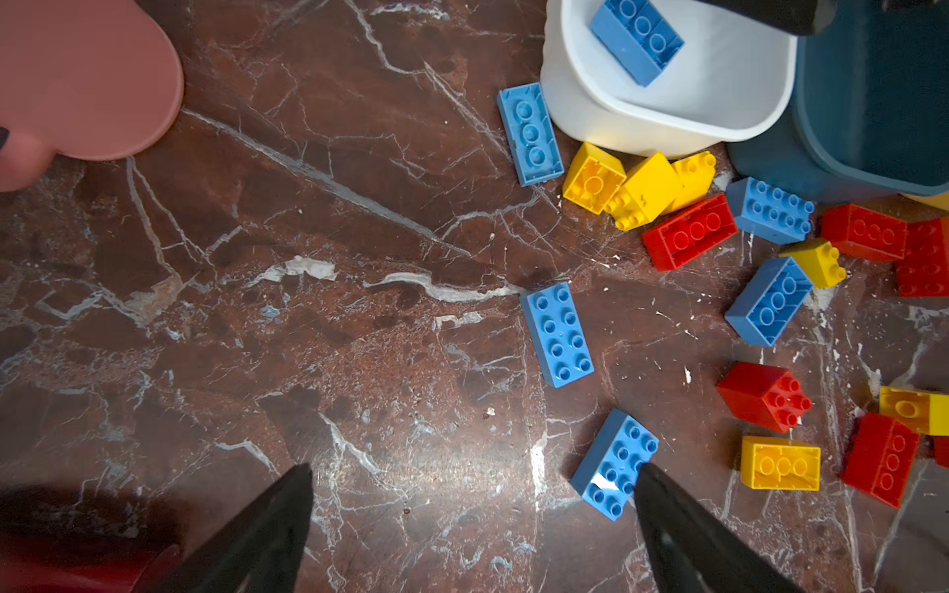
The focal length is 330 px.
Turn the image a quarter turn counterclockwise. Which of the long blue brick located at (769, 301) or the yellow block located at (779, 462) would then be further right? the yellow block
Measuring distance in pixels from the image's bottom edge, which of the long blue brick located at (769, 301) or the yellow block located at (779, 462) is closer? the yellow block
